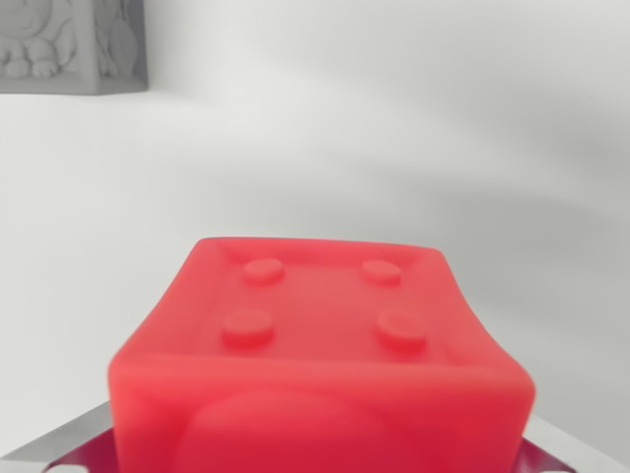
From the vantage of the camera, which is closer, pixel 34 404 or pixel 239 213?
pixel 239 213

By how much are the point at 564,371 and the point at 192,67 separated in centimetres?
23.8

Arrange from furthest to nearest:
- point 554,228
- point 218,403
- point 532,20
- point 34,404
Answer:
point 34,404 → point 554,228 → point 532,20 → point 218,403

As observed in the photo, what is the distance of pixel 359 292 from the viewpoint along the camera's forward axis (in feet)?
0.252

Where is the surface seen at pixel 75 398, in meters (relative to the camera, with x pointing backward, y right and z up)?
(-0.274, -0.129, -0.087)

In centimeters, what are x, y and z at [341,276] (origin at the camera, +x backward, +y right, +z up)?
(-8.2, 0.4, -0.7)

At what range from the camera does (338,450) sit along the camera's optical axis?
0.199ft

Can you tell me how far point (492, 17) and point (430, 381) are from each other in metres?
0.203

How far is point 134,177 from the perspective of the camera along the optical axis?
239 millimetres

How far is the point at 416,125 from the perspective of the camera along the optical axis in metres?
0.229

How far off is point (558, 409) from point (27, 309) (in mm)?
282

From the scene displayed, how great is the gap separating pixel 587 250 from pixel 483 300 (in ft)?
0.179

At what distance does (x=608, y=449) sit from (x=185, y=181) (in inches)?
10.51

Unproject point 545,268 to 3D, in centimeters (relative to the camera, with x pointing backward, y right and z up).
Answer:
(-24.7, 11.3, -1.6)

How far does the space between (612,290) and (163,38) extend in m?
0.243

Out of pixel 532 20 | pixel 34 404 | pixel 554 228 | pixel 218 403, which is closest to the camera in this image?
pixel 218 403

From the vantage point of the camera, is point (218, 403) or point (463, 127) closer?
point (218, 403)

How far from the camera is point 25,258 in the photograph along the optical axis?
9.92 inches

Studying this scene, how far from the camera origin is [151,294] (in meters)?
0.256

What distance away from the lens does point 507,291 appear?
9.87 inches

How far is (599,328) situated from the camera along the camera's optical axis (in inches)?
10.04

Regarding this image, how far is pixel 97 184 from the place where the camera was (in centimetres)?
24.1

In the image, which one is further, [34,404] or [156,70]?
[34,404]
